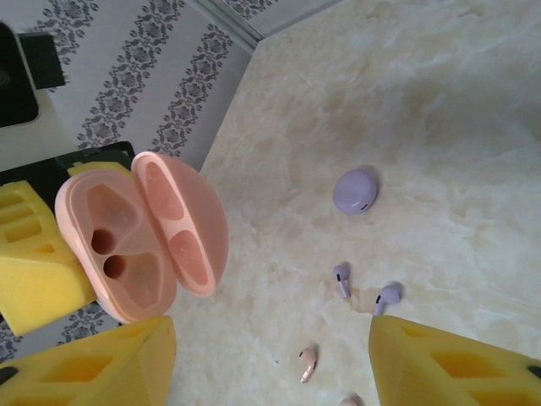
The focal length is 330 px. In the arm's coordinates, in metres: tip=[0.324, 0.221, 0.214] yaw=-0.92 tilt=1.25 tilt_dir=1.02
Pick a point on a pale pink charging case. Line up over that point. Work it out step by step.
Pale pink charging case: pixel (144, 233)
Where the gripper would land: (515, 394)
Gap right in the picture: about -0.019 m
Gap up in the picture: about 0.027 m
Picture right, in the arm's axes = (cos(yaw), sin(yaw)) = (cos(-0.92), sin(-0.92)) = (0.606, -0.796)
Picture up, in the arm's axes = (-sin(yaw), cos(yaw)) = (0.796, 0.606)
Move = gap right * picture right + gap up * picture up = -0.019 * (0.606, -0.796) + 0.027 * (0.796, 0.606) = (0.010, 0.031) m
New position = tip + move = (0.324, 0.221) + (0.010, 0.031) = (0.334, 0.252) m
Distance to move = sqrt(0.010^2 + 0.031^2) = 0.033 m
Lined up already (within 0.02 m)? 0.033 >= 0.02, so no
